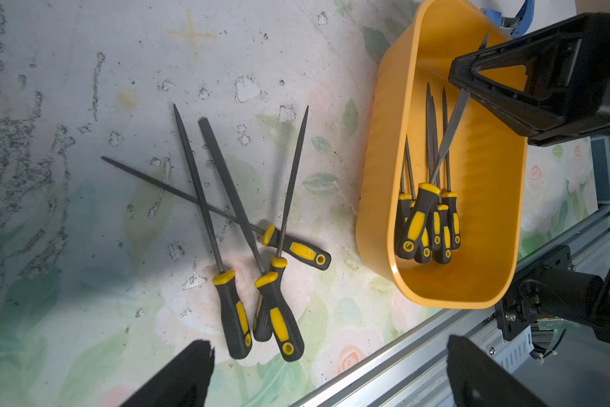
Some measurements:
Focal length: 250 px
L/R offset to the files seen at (x=195, y=178): left 3.7 inches
